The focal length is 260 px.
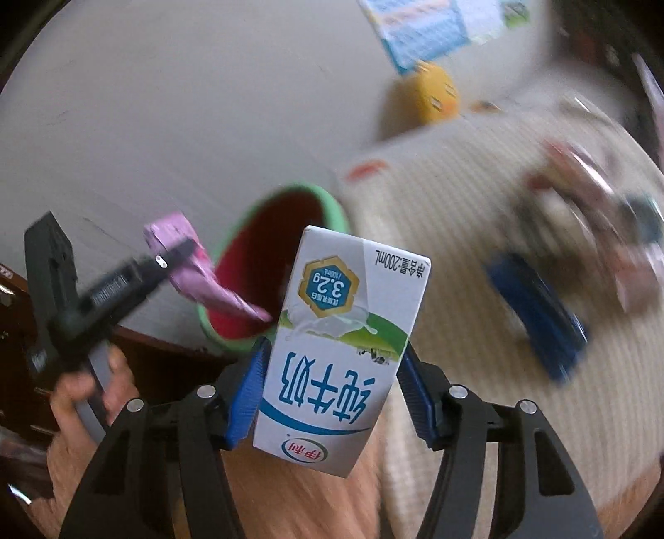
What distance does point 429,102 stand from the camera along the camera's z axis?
20.31 inches

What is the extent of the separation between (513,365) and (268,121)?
1.899 feet

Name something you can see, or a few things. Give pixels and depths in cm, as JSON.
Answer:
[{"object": "white milk carton", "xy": [335, 353], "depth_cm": 9.7}]

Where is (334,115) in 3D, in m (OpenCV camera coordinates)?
(0.003, -0.394, 0.519)

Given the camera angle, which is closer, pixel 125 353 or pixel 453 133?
pixel 453 133

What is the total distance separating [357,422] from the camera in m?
0.096

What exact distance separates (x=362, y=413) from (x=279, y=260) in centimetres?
39.7

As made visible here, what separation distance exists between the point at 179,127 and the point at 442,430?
563 millimetres

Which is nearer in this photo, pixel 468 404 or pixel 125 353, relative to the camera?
pixel 468 404

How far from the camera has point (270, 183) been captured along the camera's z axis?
0.560 m

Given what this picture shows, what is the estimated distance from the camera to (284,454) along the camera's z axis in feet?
0.334

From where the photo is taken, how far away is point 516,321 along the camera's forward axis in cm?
17.7

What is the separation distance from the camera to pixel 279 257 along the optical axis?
46.2 centimetres

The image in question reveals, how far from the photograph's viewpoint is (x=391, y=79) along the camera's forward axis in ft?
1.676

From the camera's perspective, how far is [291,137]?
51.0cm

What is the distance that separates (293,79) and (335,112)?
13.9 cm

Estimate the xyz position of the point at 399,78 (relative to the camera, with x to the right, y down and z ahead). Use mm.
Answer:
(181, -547, 519)

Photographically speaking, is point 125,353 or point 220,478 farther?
point 125,353
